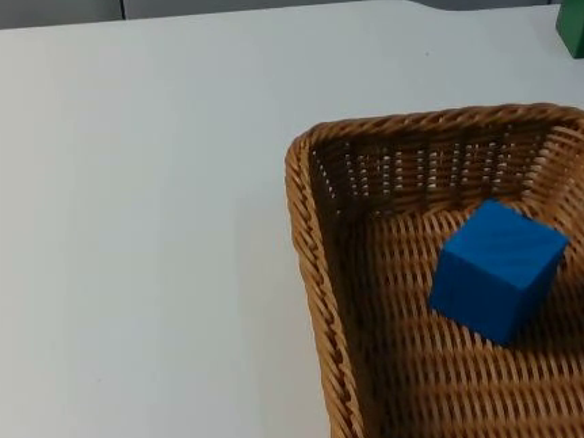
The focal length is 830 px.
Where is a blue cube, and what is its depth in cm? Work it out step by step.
Location: (496, 270)
Opposite edges: (467, 326), (522, 215)
Size in the image = √((522 - 467)² + (326 - 215)²) = 124 px
Real size ≈ 6.9 cm
Depth = focal length · real size / size in the image = 830 · 6.9 / 124 = 46.2 cm
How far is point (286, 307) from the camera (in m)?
0.519
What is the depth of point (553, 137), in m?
0.522
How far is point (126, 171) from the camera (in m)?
0.621
